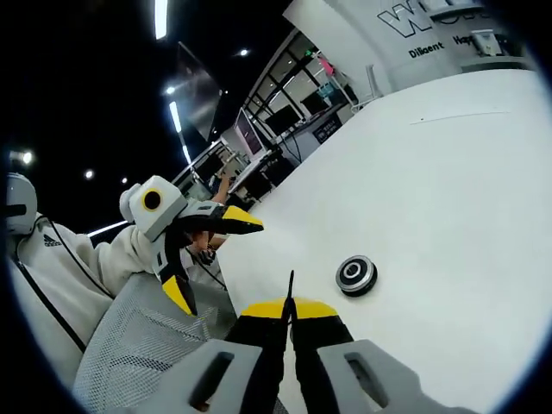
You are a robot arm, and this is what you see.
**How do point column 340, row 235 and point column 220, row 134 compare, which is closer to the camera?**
point column 340, row 235

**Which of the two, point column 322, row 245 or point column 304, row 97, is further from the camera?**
point column 304, row 97

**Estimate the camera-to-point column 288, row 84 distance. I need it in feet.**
11.3

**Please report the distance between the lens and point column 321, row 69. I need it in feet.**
8.7

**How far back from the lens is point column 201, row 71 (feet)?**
1.6

